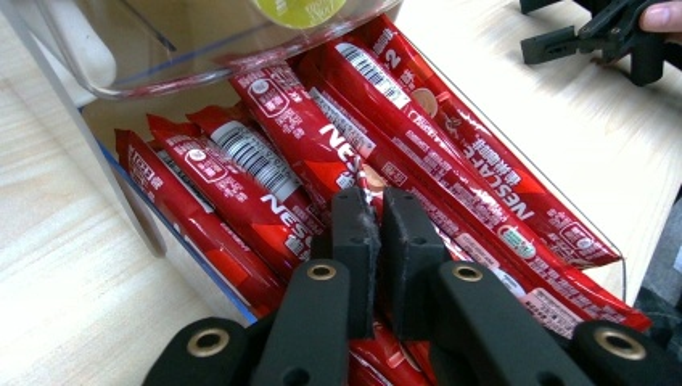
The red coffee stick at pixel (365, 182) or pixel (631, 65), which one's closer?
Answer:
The red coffee stick at pixel (365, 182).
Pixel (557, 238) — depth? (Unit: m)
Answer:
0.144 m.
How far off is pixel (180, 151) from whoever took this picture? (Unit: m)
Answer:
0.100 m.
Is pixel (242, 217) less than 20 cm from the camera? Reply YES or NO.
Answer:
YES.
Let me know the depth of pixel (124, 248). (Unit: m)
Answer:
0.156 m.
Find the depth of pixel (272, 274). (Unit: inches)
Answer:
3.8 in.
